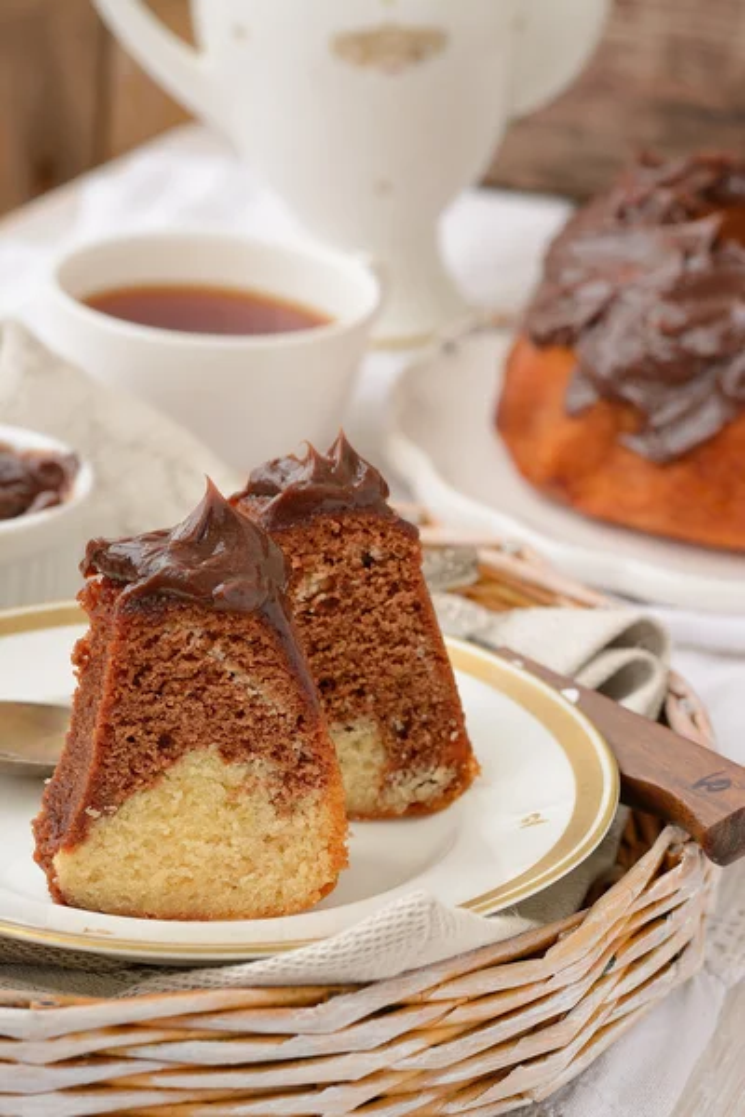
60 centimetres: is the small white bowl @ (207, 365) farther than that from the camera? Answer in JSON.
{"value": true}
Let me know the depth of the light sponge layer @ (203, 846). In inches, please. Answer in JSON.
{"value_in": 21.6}
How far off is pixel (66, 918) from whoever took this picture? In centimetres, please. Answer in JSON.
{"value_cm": 53.4}
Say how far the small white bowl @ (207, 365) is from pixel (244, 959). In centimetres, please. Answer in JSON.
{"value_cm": 29.1}
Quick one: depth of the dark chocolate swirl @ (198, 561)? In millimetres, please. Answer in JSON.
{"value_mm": 534}
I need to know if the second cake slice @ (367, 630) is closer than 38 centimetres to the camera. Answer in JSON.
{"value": false}
